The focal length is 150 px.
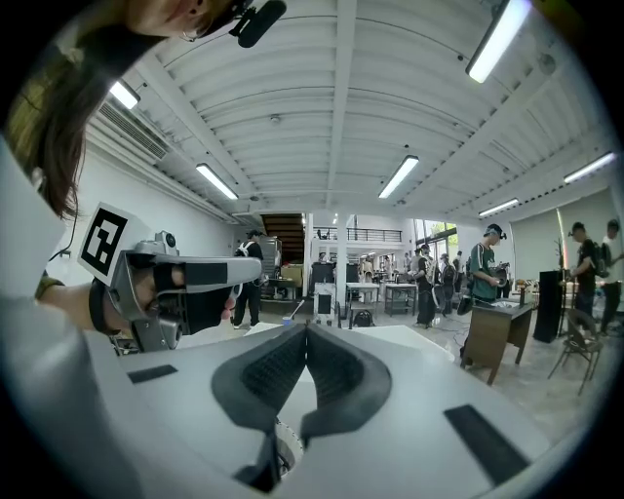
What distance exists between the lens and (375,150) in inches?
71.40

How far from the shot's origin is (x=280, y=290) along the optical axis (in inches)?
145.03

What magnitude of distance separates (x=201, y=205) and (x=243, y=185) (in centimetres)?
123.3

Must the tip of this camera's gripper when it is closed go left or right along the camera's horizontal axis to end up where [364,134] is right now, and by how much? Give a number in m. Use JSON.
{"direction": "right", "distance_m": 0.742}

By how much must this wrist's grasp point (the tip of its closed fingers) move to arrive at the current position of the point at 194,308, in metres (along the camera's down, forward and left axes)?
(0.010, 0.029, 0.122)

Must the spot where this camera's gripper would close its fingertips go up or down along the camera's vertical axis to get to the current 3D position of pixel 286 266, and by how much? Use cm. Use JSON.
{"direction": "down", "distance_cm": 30.7}

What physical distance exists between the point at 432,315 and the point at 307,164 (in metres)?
3.683

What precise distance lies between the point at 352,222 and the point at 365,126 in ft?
13.400

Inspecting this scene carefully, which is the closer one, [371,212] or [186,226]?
[186,226]

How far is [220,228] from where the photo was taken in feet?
13.806

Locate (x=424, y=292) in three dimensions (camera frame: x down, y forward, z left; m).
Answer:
(0.786, 2.376, -2.258)

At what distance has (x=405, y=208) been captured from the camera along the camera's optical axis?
3.527 meters

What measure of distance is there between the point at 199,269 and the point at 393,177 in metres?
2.589

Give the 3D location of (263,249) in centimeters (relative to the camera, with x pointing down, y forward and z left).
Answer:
(-9.6, 393.5, 122.9)

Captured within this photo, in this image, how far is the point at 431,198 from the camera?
2.817 m

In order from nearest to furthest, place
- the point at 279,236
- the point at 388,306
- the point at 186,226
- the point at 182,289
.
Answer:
the point at 182,289 → the point at 186,226 → the point at 388,306 → the point at 279,236

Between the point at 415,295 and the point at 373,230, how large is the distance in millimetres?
2908

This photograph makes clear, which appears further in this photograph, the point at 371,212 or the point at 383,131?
the point at 371,212

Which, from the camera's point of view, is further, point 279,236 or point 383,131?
point 279,236

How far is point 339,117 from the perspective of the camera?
1.233m

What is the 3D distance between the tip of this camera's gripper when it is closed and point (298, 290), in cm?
384.3

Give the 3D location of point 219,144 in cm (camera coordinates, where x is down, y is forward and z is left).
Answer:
(-158.1, 167.4, 129.7)

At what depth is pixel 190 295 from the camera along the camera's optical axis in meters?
0.132

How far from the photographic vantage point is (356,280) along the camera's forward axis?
12.205 feet

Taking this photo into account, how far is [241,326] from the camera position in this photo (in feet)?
7.899

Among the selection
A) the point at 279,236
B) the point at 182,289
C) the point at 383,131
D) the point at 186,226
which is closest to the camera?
the point at 182,289

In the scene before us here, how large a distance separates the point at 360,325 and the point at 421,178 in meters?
2.958
